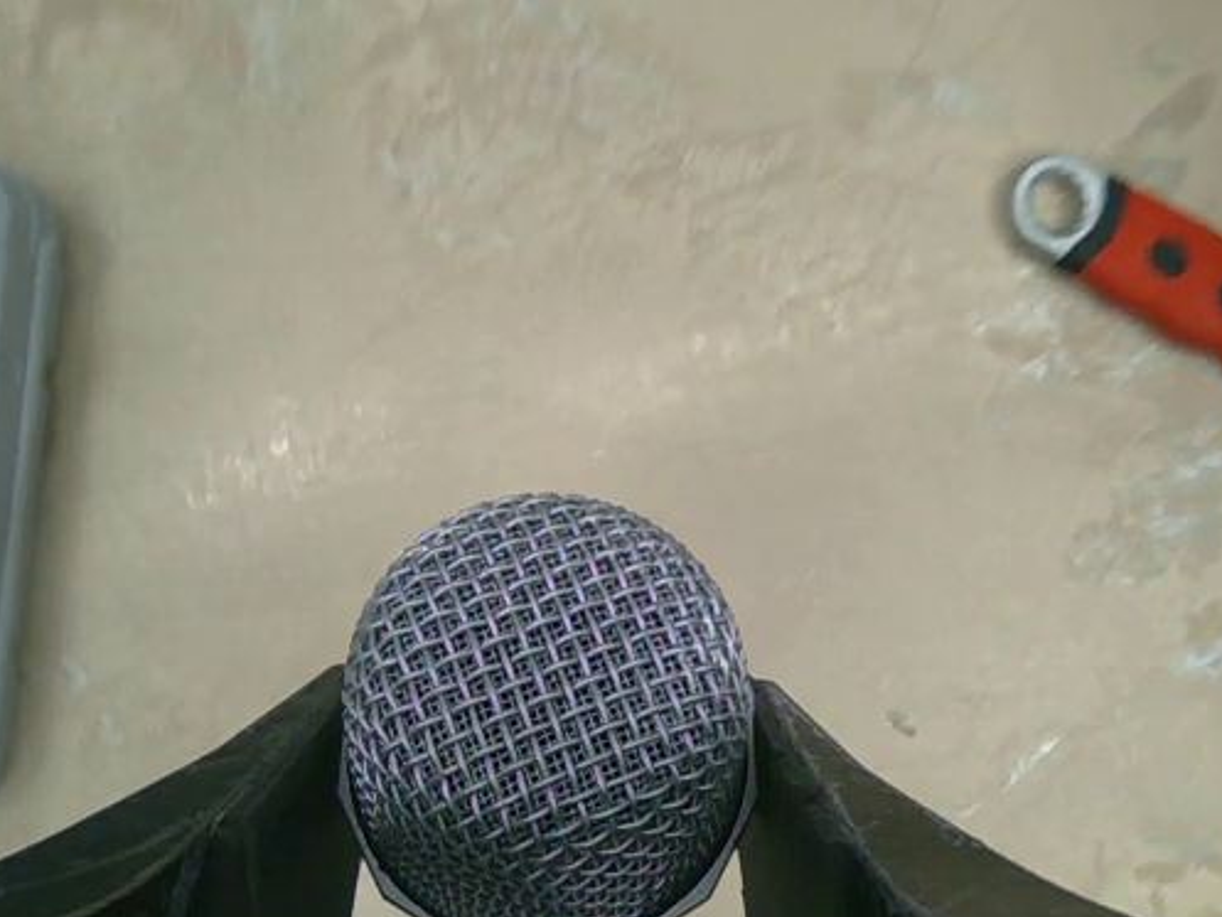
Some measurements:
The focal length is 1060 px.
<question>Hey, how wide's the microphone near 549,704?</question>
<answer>Approximately 4.4 centimeters.</answer>
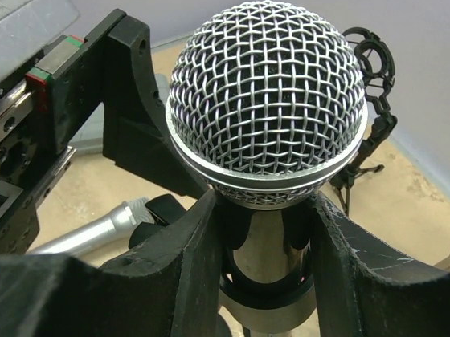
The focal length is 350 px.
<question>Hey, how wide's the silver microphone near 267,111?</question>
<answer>Approximately 5.1 centimeters.</answer>
